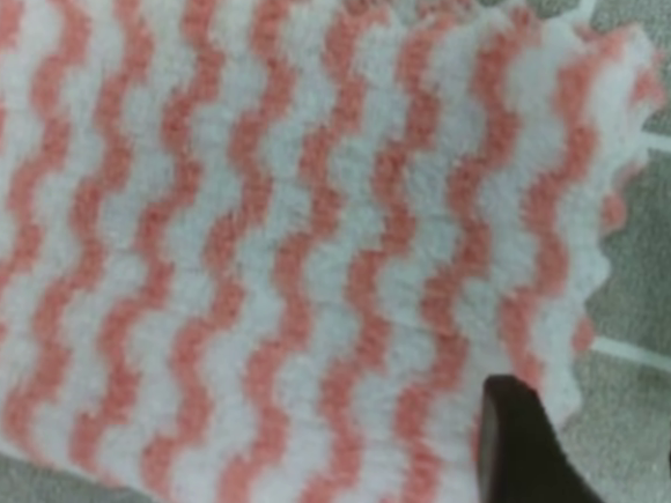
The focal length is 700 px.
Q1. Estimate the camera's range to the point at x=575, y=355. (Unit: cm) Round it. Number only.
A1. 13

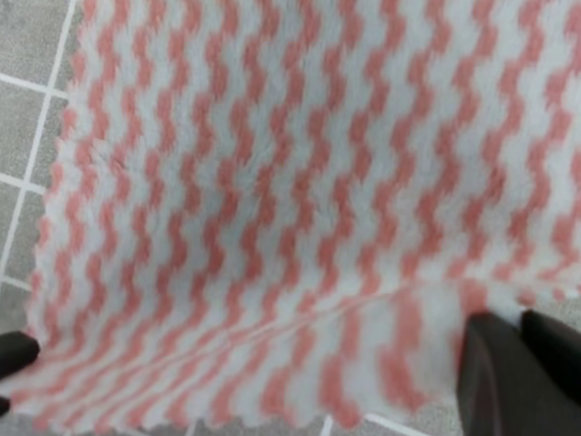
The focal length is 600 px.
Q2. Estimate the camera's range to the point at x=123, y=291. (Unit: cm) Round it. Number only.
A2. 18

